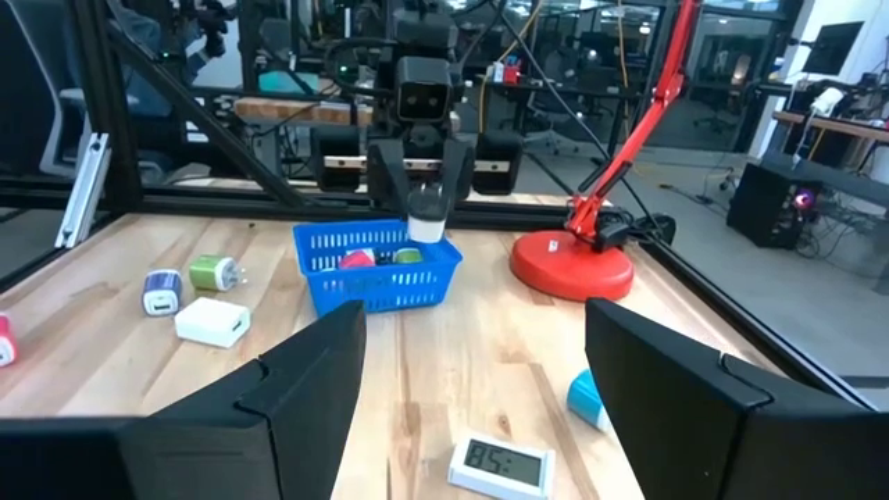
Tell me whether the blue basket near (393,285) sits left of the fingers. Return a boolean.
Answer: true
Forward gap along the gripper's pointing direction between gripper tips and the blue basket near (393,285)?
Answer: ~11.6 inches
